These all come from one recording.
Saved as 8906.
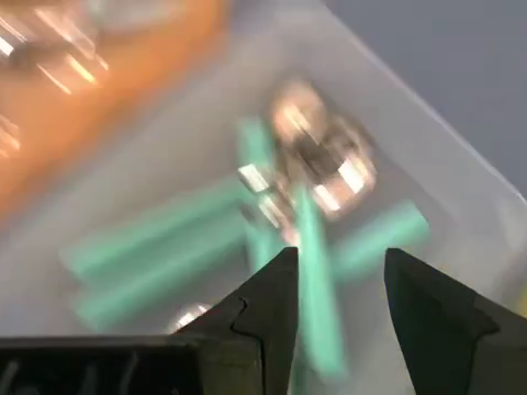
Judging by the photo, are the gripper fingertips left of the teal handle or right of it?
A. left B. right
B

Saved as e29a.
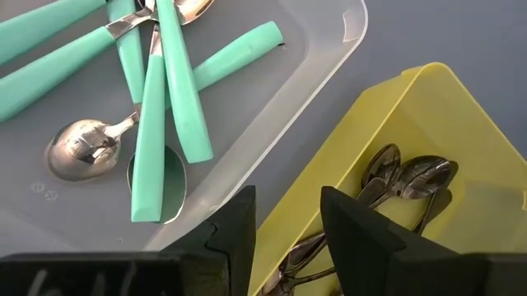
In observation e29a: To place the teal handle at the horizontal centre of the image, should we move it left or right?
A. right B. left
A

